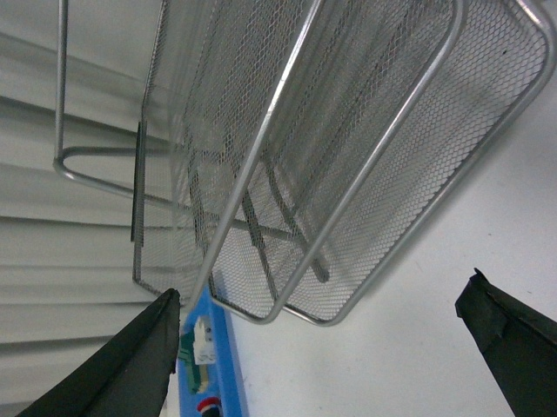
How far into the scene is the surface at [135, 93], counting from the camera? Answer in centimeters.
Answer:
I'd estimate 44.3 cm.
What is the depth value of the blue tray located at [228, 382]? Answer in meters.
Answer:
That's 0.517 m.
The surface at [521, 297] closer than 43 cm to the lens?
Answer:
yes
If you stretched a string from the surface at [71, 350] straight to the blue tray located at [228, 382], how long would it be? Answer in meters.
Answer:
Somewhere around 0.434 m.
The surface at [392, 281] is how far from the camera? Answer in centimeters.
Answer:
The depth is 28.5 cm.
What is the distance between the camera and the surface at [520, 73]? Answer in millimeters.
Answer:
Roughly 173 mm.
